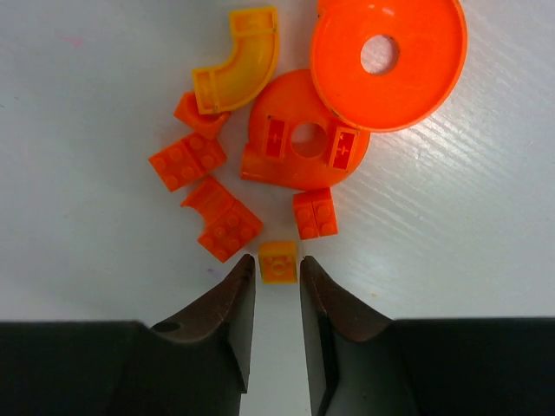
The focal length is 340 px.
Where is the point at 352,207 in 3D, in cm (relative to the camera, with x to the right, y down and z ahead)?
(3.0, -0.1, 14.7)

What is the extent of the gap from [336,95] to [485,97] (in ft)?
0.192

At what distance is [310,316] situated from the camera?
10.2cm

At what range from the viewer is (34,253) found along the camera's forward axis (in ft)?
0.546

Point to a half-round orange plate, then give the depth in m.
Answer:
[303, 144], 0.132 m

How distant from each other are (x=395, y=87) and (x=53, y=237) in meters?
0.165

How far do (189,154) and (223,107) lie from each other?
2.2 cm

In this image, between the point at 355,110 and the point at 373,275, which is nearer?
the point at 355,110

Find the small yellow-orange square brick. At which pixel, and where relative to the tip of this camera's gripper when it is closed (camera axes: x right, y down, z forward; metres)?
(277, 261), offset (0.000, -0.001, 0.000)

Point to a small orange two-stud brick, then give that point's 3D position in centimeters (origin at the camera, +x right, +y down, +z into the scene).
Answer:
(313, 212), at (1.3, 0.1, 13.6)

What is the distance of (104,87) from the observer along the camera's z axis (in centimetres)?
13.2

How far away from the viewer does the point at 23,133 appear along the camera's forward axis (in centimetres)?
14.1

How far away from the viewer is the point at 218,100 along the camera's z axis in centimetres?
12.4

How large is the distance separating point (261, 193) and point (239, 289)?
5.3 centimetres

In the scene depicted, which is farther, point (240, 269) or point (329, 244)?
point (329, 244)

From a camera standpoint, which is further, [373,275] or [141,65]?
[373,275]

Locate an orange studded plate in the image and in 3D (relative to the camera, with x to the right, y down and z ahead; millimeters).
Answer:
(187, 161), at (-36, -19, 131)

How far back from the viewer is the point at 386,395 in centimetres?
4.3

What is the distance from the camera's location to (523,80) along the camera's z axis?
4.82 inches

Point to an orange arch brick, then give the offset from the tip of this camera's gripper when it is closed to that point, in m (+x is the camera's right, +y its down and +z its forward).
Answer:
(224, 221), offset (-0.022, -0.019, -0.003)

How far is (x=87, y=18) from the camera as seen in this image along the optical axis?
122 mm

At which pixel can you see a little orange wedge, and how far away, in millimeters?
(208,126), 123 millimeters

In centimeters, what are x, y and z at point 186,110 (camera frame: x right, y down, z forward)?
(-3.4, -3.6, 12.1)
